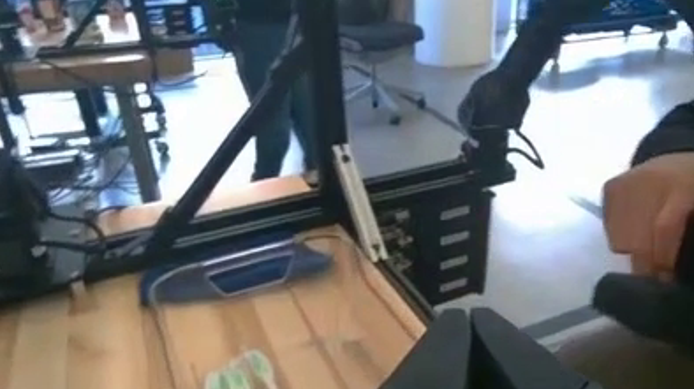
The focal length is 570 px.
The distance from the camera to pixel (573, 319) is 180 centimetres.
Pixel (506, 2) sits deeper in the scene than pixel (633, 101), by 66 centimetres.
The distance of pixel (633, 101) from pixel (293, 257) is about 382 centimetres.
From the lens, pixel (432, 67) is about 456 centimetres away.
In this image, the depth of pixel (159, 64) is roughly 188 centimetres.
Pixel (243, 301) appears at a camera distance of 62 centimetres.
The actual distance between pixel (243, 301) and pixel (432, 67) is close to 417 centimetres.
Relative to the camera, pixel (293, 257) sits at a depth of 66 centimetres.
